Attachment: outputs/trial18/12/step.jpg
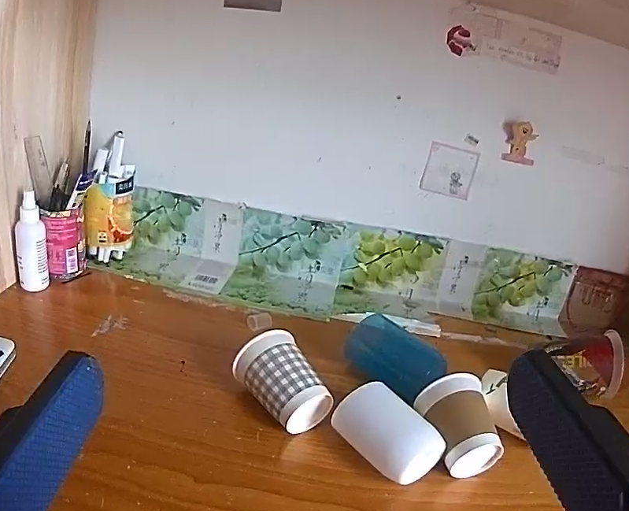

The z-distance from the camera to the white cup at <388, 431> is 391 millimetres.
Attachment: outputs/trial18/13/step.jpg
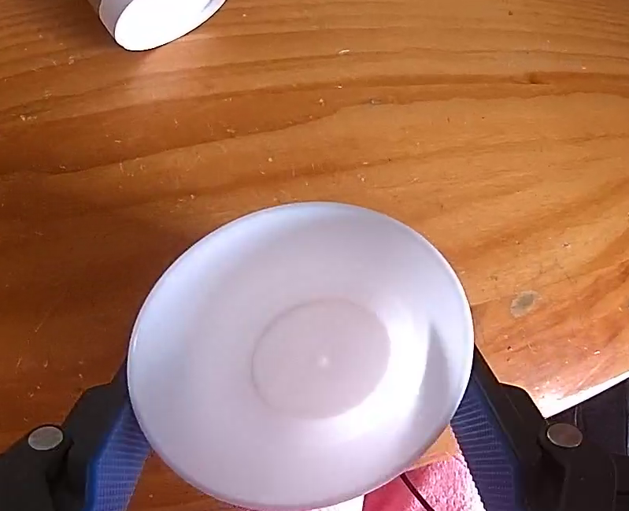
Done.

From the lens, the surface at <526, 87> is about 228 millimetres away.
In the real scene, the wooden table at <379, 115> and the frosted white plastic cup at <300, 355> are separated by 145 millimetres, point to point.
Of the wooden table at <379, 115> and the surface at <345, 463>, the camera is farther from the wooden table at <379, 115>.
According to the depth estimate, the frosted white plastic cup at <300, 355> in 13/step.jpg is 86 millimetres from the camera.
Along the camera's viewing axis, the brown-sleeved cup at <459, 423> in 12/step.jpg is 400 millimetres out.
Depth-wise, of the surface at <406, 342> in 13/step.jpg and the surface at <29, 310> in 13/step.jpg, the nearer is the surface at <406, 342> in 13/step.jpg.
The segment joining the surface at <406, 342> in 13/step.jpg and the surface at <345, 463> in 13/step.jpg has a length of 26 millimetres.
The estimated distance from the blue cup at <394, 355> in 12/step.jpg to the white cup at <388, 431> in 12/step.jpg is 122 millimetres.
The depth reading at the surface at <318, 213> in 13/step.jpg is 95 millimetres.
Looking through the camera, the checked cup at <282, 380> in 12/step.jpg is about 428 millimetres away.
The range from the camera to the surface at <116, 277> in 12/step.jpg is 642 millimetres.
